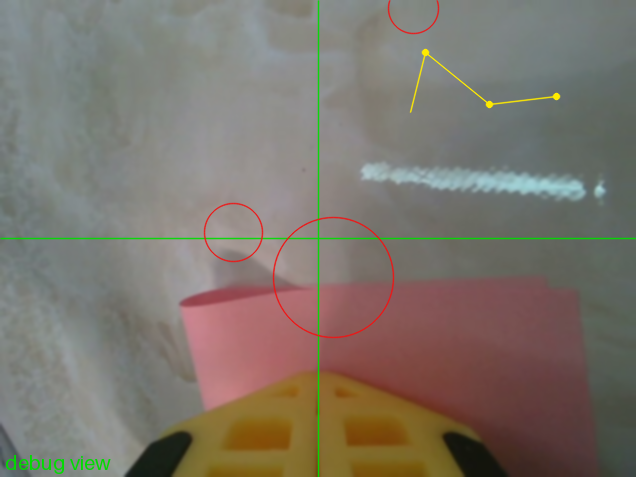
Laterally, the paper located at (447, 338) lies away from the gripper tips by 2.2 cm right.
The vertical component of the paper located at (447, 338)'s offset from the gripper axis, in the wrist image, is 2.7 cm up.
